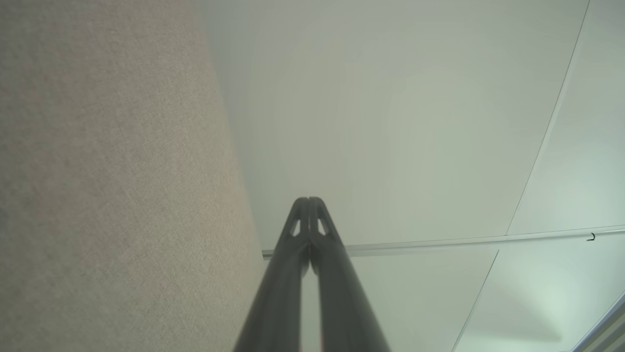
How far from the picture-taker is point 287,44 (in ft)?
2.16

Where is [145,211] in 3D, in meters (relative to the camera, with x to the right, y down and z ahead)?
(-0.133, 0.019, 0.187)

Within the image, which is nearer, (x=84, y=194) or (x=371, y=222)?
(x=84, y=194)

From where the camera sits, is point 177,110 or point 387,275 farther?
point 387,275

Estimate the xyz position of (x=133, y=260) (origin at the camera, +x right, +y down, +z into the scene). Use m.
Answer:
(-0.132, 0.054, 0.172)

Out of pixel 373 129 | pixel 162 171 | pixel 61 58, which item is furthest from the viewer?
pixel 373 129

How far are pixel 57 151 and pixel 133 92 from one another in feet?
0.26

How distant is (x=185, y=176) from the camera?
24.6 cm

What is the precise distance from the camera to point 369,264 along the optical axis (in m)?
1.04

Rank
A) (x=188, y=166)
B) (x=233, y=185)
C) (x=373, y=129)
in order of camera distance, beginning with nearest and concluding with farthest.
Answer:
(x=188, y=166) < (x=233, y=185) < (x=373, y=129)

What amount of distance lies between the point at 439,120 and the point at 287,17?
529 millimetres

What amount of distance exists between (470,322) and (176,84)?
1.57 metres

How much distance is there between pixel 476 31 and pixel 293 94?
51.3 centimetres

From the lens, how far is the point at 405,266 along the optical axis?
1035 millimetres

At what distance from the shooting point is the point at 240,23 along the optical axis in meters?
0.63

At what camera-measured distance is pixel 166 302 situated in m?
0.20

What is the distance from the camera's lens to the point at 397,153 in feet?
2.60

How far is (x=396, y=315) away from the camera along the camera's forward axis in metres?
1.20

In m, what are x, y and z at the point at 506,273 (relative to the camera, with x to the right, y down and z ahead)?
(0.852, 0.375, 1.016)

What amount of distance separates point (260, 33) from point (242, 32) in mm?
48

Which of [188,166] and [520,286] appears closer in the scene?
[188,166]

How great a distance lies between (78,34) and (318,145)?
0.68m

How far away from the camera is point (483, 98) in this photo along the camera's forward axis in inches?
26.21
